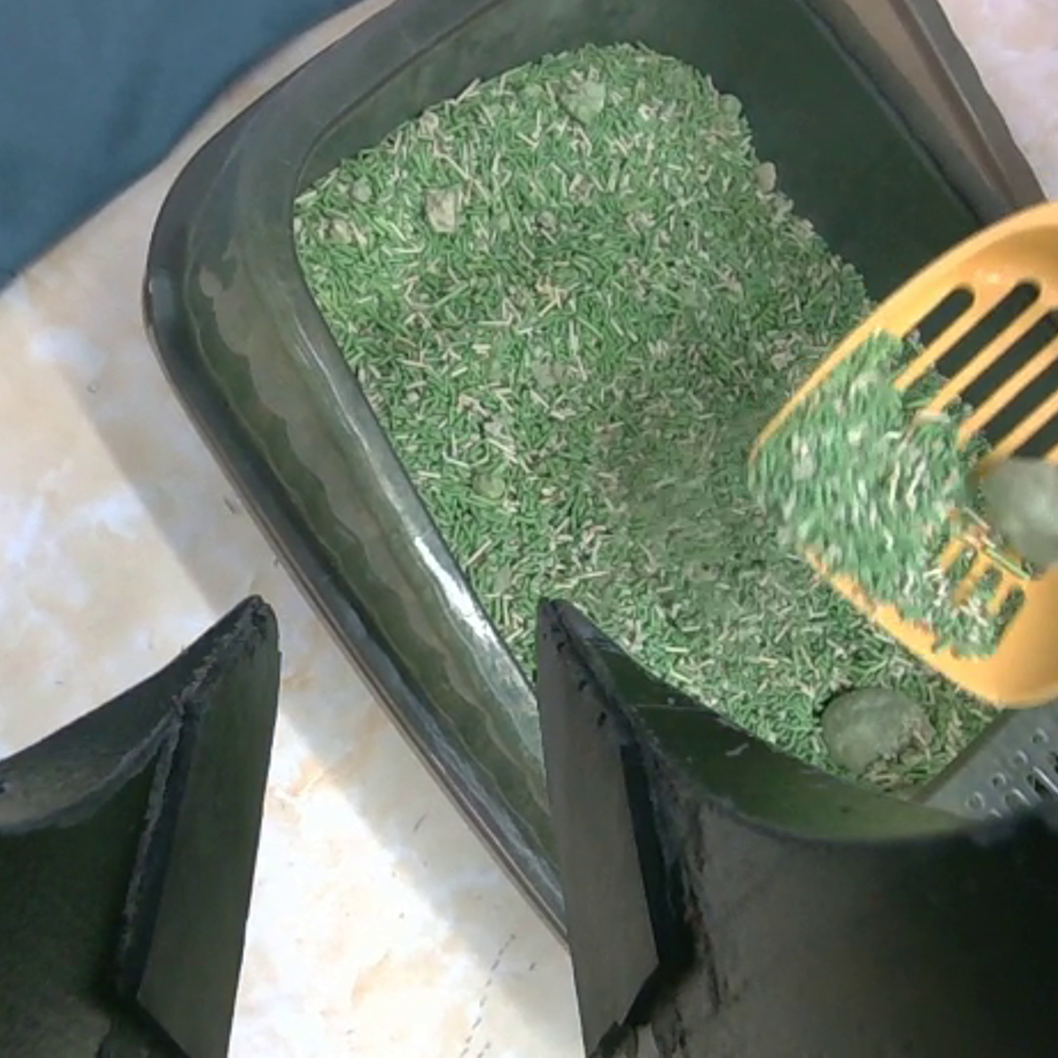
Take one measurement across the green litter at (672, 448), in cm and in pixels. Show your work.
Real size ≈ 25.4 cm
Endpoints: (477, 86), (818, 718)
Size in the image = sqrt((818 - 477)^2 + (718 - 86)^2) = 718 px
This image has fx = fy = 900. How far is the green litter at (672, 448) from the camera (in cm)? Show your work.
Depth = focal length * real size / size in the image = 900 * 25.4 / 718 = 31.8 cm
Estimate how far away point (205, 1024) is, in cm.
9.6
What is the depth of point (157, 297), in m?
0.25
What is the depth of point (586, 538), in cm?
29.9
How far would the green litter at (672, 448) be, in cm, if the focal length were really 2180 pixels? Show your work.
Depth = focal length * real size / size in the image = 2180 * 25.4 / 718 = 77.1 cm
